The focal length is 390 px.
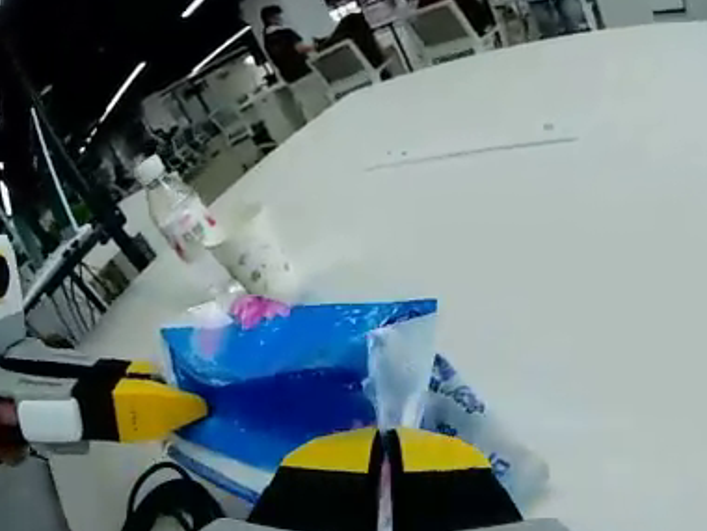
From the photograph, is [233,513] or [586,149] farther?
[586,149]

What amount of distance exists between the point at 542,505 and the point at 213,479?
149 millimetres

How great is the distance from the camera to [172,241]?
387mm

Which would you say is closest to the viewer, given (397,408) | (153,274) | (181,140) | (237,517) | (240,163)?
(397,408)

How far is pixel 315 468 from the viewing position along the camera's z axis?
0.08 meters

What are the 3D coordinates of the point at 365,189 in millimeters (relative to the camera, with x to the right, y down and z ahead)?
(15, -96, 489)

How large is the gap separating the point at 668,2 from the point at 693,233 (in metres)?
3.09

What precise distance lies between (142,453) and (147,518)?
0.08 metres

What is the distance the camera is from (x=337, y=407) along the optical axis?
0.14 m

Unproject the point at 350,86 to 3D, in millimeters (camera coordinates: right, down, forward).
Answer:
(-39, -1433, 2923)

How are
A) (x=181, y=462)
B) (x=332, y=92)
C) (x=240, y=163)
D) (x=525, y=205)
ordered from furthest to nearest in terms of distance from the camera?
(x=240, y=163) > (x=332, y=92) > (x=525, y=205) > (x=181, y=462)

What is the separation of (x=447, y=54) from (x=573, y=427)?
2736 millimetres

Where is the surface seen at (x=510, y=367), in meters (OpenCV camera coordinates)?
(0.087, 0.058, 0.201)

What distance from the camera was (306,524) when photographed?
0.06 metres

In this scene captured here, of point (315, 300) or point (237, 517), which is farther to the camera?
point (315, 300)

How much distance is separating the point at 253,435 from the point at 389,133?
572mm

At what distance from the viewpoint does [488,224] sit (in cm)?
31.1

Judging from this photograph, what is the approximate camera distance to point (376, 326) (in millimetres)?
150

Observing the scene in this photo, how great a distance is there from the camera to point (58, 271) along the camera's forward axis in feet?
1.79

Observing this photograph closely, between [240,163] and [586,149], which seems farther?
[240,163]

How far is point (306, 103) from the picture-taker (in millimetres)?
3650

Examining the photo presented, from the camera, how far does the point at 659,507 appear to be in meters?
0.10

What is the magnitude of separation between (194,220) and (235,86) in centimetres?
558.5
